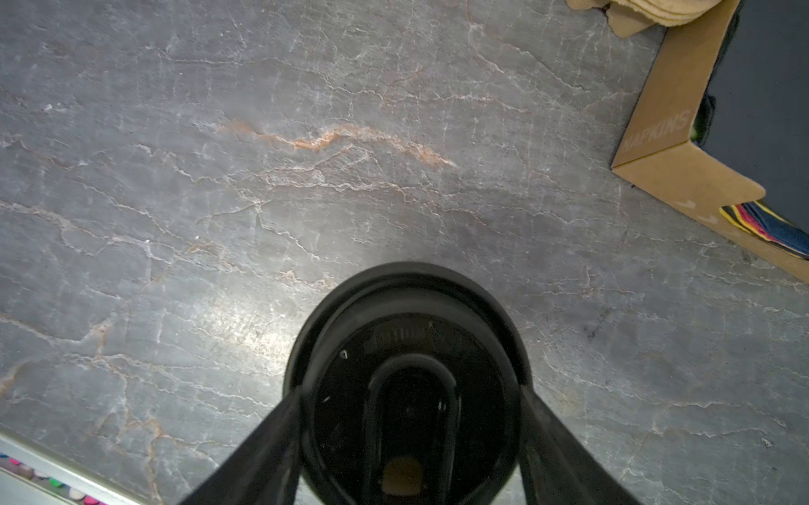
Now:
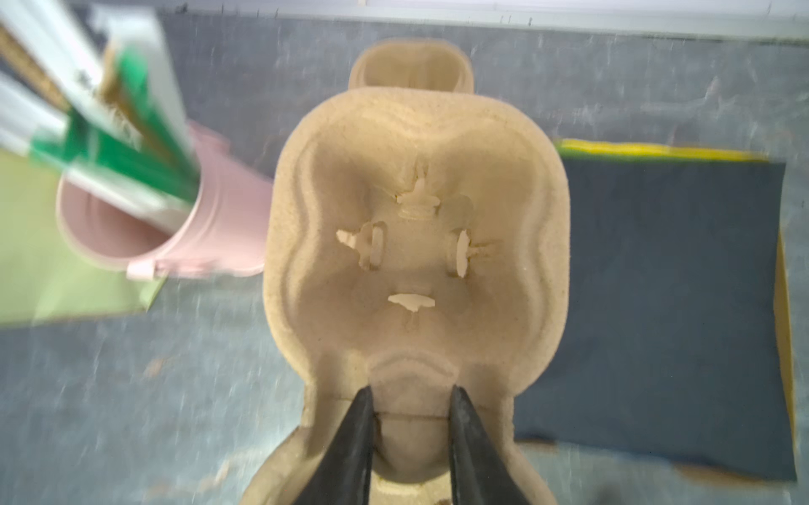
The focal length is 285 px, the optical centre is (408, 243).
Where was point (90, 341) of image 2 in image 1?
out of view
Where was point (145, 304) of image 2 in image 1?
out of view
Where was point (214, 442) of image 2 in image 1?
[322, 104]
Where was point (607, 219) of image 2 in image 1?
out of view
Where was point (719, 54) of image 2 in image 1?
out of view
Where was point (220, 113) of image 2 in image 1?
out of view
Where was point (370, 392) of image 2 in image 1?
moved
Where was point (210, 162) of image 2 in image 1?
out of view
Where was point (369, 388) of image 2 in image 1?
moved
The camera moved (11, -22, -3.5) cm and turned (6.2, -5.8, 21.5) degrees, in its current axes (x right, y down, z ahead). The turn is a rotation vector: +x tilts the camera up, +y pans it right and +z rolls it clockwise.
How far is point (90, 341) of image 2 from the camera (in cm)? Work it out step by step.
Match in image 1: out of view, so can't triangulate
Depth by eye ≈ 28.3 cm
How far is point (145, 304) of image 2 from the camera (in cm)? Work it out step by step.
Match in image 1: out of view, so can't triangulate
Depth by eye ≈ 27.9 cm
